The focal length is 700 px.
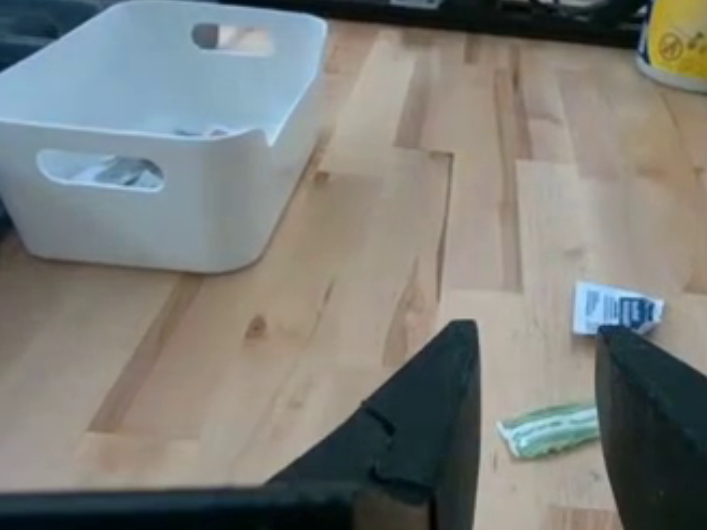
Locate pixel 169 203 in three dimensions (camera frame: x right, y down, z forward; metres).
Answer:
(-0.084, -0.029, 0.347)

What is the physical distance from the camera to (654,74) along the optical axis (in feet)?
1.948

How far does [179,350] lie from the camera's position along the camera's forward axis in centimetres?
33.4

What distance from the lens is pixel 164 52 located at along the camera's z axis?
498mm

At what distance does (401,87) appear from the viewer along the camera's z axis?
572 mm

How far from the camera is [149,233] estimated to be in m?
0.361

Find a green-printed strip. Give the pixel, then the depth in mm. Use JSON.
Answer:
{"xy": [544, 429], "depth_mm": 286}

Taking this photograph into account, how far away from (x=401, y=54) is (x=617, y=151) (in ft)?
0.761

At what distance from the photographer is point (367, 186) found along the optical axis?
446 mm

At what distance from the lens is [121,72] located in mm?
476

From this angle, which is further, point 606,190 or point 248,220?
point 606,190

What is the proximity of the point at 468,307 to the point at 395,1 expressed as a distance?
1.481 feet

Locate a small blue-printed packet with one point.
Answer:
[615, 309]

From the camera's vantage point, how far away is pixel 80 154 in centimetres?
33.6

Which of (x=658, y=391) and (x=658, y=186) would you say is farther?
(x=658, y=186)

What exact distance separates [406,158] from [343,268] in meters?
0.127

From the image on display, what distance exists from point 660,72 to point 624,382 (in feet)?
1.937

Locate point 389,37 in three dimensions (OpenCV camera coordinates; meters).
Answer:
(0.035, -0.217, 0.662)

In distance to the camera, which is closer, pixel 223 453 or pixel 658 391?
pixel 658 391
